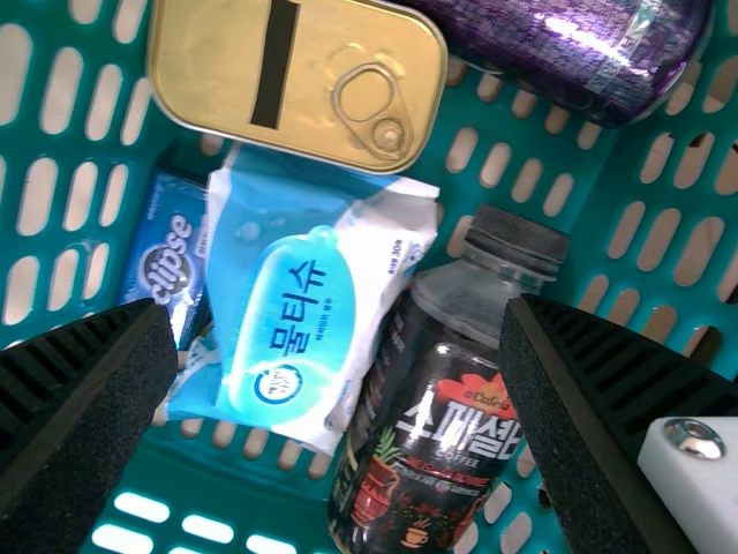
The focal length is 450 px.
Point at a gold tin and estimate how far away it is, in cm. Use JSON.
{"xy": [334, 81], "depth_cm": 16.0}
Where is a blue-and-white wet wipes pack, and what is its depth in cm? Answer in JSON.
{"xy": [316, 245], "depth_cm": 17.1}
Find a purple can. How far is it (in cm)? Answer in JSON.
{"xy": [605, 58], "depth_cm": 15.6}
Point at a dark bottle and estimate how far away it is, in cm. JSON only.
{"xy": [434, 429], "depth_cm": 17.3}
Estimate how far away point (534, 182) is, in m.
0.220
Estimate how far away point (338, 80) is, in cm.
15.9
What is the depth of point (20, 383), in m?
0.080
